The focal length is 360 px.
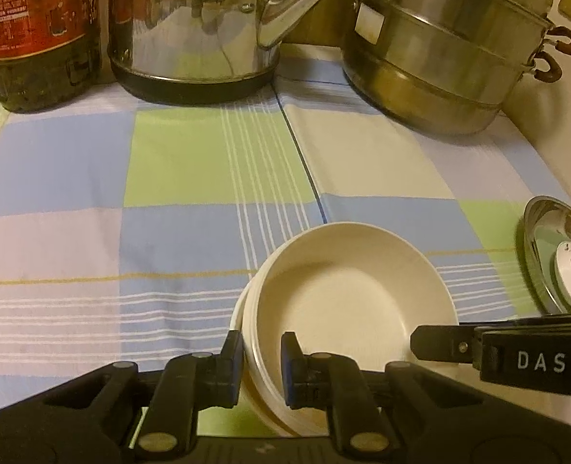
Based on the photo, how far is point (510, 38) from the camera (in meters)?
0.324

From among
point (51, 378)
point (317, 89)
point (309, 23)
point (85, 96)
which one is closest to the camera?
point (51, 378)

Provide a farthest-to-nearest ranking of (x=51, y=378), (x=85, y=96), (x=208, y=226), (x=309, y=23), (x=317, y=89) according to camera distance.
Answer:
(x=309, y=23), (x=317, y=89), (x=85, y=96), (x=208, y=226), (x=51, y=378)

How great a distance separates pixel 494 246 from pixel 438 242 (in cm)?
8.0

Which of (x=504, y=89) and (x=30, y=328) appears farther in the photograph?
(x=504, y=89)

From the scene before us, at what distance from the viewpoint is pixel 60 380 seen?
19.0 cm

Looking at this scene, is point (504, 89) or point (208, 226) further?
point (504, 89)

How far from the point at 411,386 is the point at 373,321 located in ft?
0.412

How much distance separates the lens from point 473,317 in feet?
0.939

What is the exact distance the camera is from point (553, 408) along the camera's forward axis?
0.781 feet

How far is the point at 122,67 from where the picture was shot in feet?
1.187

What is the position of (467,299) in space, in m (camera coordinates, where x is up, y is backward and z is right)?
(-0.059, -0.297, 0.167)

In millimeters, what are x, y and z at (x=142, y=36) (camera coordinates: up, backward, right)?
(217, -331, -152)

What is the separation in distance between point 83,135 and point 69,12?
0.144m

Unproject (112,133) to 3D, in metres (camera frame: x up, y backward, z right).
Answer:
(0.107, -0.342, -0.181)

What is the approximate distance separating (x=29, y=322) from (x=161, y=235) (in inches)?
5.01

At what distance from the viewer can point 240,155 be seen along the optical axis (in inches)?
13.98

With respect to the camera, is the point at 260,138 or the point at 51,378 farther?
the point at 260,138

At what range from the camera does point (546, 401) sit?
0.241 metres

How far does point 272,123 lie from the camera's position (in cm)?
39.8

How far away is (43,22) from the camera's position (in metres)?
0.266

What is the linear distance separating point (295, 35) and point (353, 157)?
0.297 m

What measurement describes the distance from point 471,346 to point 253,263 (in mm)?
179
